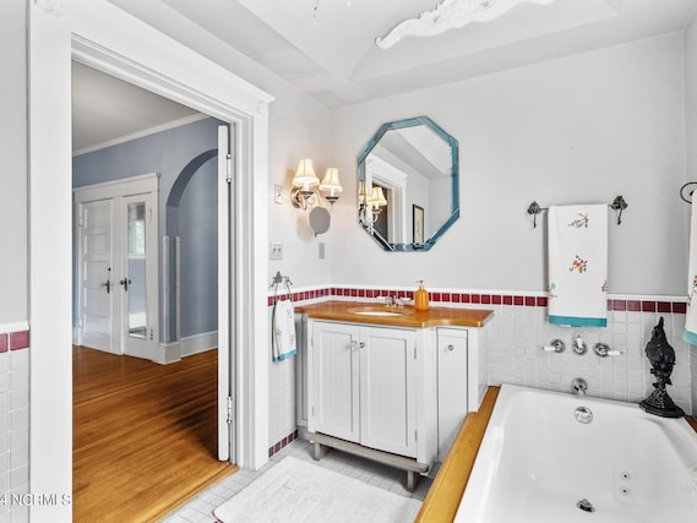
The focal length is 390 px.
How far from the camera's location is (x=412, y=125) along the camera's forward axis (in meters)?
2.59

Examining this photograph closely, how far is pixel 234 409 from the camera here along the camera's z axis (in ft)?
7.38

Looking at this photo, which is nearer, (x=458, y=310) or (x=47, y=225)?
(x=47, y=225)

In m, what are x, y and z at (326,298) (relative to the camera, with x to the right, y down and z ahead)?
(-0.16, 0.27, 2.85)

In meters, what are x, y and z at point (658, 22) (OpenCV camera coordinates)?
(1.48, -1.14, 1.82)

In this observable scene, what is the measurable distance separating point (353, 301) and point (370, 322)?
0.70 meters

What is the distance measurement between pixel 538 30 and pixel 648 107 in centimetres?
69

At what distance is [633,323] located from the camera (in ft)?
6.53

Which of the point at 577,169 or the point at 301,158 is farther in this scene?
the point at 301,158

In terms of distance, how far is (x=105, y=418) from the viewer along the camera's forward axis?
282 cm

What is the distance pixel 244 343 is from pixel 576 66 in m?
2.41

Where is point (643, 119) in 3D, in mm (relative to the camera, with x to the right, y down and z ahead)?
(1523, -733, 1967)

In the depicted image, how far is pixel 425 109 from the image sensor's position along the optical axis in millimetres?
2550

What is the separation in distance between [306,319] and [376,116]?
1.49 m

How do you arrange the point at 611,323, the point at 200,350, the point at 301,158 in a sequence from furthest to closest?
the point at 200,350 → the point at 301,158 → the point at 611,323

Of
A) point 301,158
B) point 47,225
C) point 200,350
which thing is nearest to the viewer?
point 47,225

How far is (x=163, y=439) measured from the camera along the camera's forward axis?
2.51 meters

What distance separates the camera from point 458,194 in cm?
243

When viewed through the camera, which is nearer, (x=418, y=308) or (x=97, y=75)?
(x=418, y=308)

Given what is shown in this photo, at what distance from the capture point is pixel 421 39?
7.25 feet

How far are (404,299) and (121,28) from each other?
6.58 feet

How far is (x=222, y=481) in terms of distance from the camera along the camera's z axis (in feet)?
6.78

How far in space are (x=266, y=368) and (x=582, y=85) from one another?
2380 millimetres
